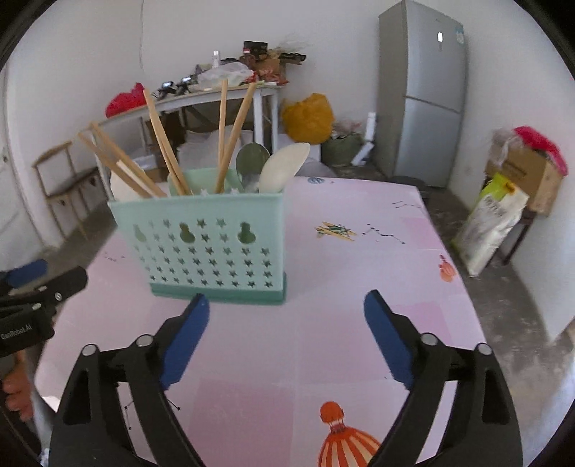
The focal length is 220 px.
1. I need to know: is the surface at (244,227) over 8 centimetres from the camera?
Yep.
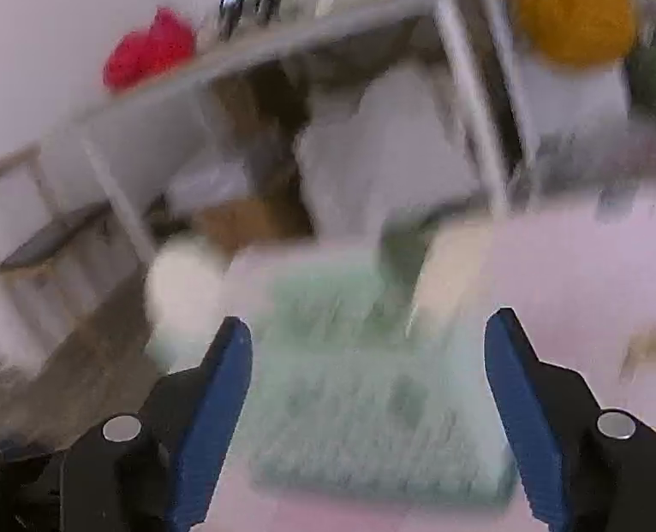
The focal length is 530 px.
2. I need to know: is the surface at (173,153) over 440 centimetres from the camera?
Nope.
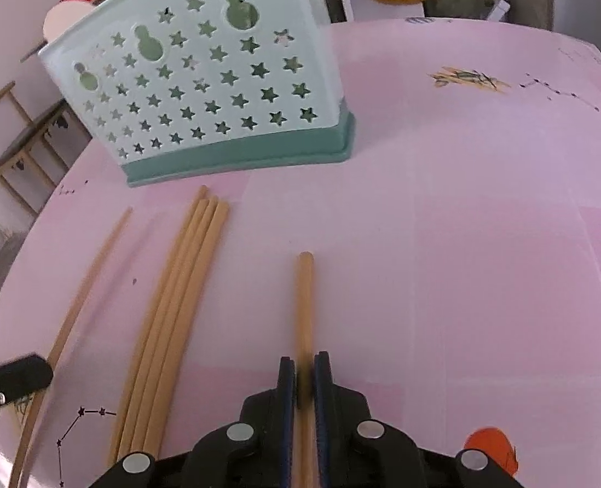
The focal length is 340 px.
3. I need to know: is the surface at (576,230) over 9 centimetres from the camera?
Yep.
